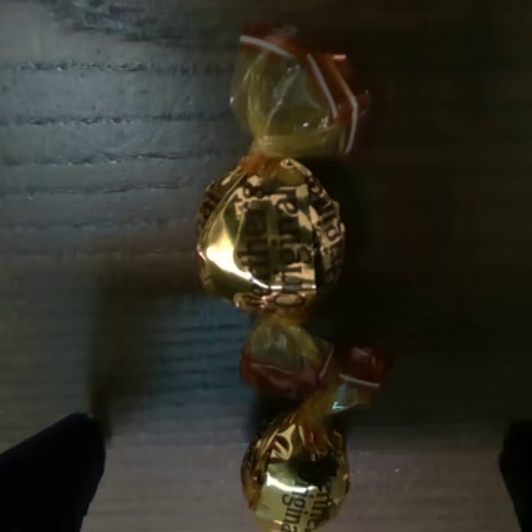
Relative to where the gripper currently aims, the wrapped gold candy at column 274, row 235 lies 0 cm to the left and 5 cm up.
